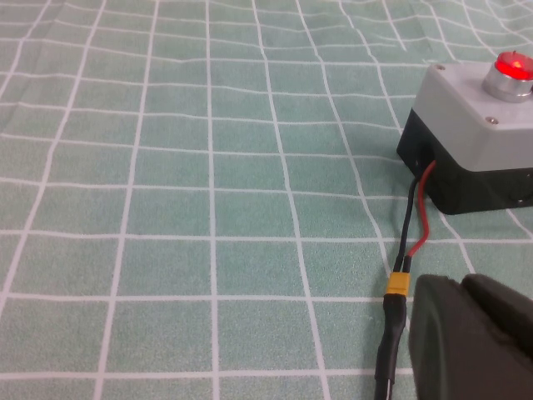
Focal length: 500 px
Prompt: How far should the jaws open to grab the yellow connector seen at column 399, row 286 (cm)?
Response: Roughly 1.1 cm

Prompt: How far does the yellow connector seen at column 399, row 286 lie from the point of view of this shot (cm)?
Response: Roughly 25.8 cm

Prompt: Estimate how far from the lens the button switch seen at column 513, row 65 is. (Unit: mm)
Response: Roughly 288 mm

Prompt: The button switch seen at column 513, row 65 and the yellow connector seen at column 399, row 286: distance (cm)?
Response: Roughly 14.4 cm

